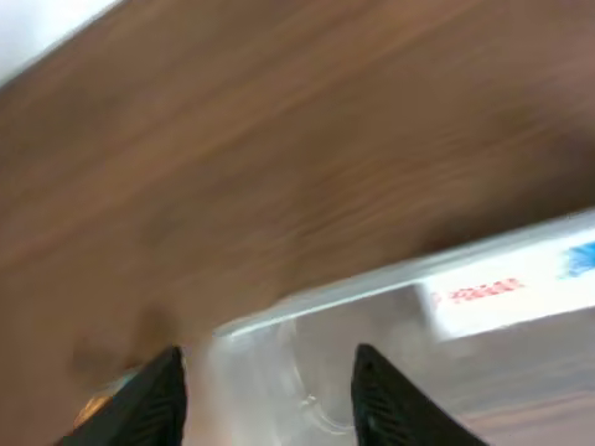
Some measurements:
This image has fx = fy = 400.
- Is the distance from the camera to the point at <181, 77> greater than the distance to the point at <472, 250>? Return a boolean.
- True
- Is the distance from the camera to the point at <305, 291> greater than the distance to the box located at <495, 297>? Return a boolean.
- True
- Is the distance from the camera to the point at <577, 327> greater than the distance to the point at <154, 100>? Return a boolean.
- False
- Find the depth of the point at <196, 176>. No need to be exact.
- 323 millimetres.
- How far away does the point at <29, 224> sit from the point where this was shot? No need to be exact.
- 357 millimetres.
